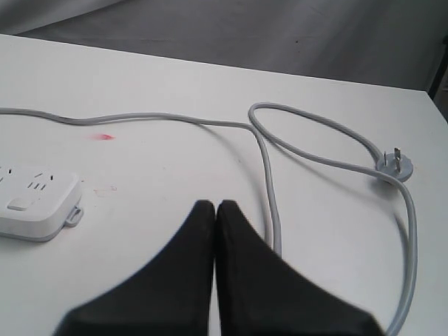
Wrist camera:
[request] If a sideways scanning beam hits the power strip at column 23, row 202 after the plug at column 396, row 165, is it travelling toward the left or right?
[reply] Left.
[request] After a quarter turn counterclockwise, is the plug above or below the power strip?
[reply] Above.
